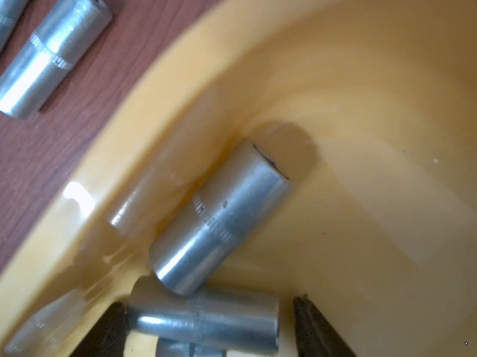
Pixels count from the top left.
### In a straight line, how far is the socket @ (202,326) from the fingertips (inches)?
0.3

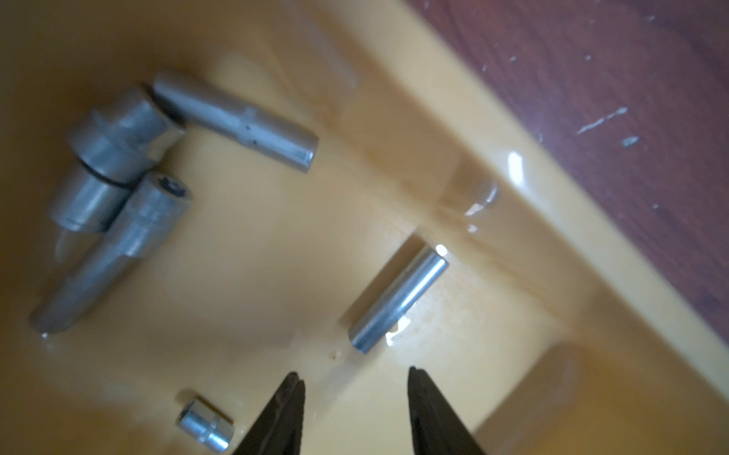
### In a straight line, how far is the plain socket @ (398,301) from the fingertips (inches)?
1.2

